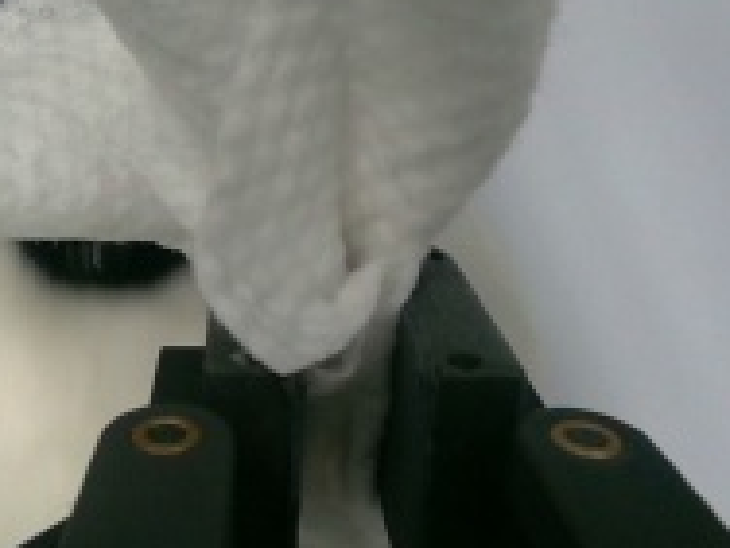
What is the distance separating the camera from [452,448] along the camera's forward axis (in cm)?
7.7

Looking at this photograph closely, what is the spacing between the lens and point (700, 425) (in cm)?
23.5

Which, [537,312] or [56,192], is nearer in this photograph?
[56,192]

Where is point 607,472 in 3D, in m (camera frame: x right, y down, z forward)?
(0.018, 0.015, 0.069)

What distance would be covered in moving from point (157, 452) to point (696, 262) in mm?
211

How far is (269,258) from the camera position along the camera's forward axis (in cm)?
7.8

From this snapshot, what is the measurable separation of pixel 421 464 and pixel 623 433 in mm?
17

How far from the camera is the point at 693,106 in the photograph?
0.263 meters

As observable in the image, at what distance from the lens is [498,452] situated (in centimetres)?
7.8

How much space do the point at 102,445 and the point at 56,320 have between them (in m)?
0.053

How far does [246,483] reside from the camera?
7.8 cm

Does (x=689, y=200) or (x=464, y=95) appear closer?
(x=464, y=95)

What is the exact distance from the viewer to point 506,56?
77 mm

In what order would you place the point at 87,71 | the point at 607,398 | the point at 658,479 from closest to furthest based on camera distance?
the point at 658,479 < the point at 87,71 < the point at 607,398

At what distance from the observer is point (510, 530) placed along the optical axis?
0.258 feet

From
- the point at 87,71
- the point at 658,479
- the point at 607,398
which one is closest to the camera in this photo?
the point at 658,479

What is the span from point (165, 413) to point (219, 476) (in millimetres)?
10

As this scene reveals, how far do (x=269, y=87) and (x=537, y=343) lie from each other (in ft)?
0.577

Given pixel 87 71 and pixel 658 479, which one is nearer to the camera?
pixel 658 479

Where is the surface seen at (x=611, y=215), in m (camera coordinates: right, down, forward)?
(0.068, -0.017, 0.251)

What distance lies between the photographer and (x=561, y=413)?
7.7 centimetres

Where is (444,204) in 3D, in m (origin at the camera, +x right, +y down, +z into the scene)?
(0.007, -0.007, 0.083)
